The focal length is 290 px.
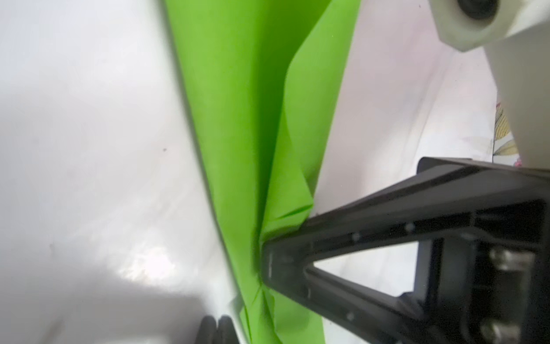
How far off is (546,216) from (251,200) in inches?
3.01

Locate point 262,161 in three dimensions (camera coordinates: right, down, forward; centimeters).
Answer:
(-0.5, -0.3, 10.1)

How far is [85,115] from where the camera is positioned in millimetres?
58

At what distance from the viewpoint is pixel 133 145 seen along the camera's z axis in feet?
0.22

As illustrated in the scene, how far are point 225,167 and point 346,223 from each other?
43 mm

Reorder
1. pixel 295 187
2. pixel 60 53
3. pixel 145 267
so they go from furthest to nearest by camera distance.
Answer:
pixel 295 187
pixel 145 267
pixel 60 53

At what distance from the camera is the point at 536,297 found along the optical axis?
3.63 inches

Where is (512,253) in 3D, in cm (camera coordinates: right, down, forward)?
(6.3, 2.1, 9.5)

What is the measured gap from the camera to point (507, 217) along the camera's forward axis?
95 mm

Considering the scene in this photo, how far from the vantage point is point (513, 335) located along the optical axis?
9.6 centimetres

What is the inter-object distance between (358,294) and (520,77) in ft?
0.28

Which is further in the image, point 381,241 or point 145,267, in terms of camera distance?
point 381,241

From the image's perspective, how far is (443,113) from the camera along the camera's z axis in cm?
30.0

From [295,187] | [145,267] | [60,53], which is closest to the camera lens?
[60,53]

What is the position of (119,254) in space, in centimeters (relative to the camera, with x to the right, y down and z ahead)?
(-3.9, 2.0, 6.9)

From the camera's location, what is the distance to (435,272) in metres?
0.12

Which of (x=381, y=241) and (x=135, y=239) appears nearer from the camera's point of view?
(x=135, y=239)

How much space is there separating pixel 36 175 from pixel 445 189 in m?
0.12

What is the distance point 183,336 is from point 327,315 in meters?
0.05

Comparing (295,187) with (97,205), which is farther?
(295,187)

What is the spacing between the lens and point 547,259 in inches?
3.58

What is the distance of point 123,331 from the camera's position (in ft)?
0.23

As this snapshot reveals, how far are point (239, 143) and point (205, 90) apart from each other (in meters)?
0.02
